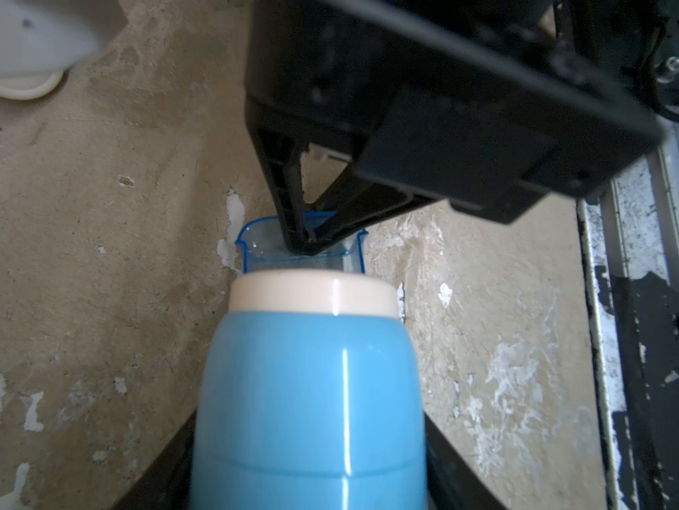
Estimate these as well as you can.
Depth of pixel (135, 274) from the viewer?

About 13.7 centimeters.

I want to know how far pixel (634, 63) is from the camera.

About 19.2 centimeters.

Guess how far pixel (102, 279) is from the lens.

About 13.4 centimeters.

What distance separates pixel (604, 287) from the camera?

About 16.1 centimeters.

what depth is pixel (607, 36) at

About 19.6 centimeters.

